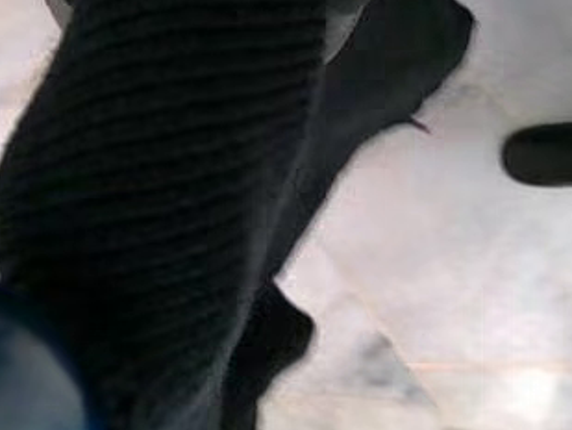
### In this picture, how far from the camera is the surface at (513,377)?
That's 34.5 inches.

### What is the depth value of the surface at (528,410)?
35.1 inches or so.

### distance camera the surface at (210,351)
It's 2.7 inches away.

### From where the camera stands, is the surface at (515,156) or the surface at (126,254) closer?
The surface at (126,254) sits closer.

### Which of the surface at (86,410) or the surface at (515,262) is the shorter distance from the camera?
The surface at (86,410) is closer to the camera.

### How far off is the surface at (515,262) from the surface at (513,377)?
The distance is about 5.6 inches.

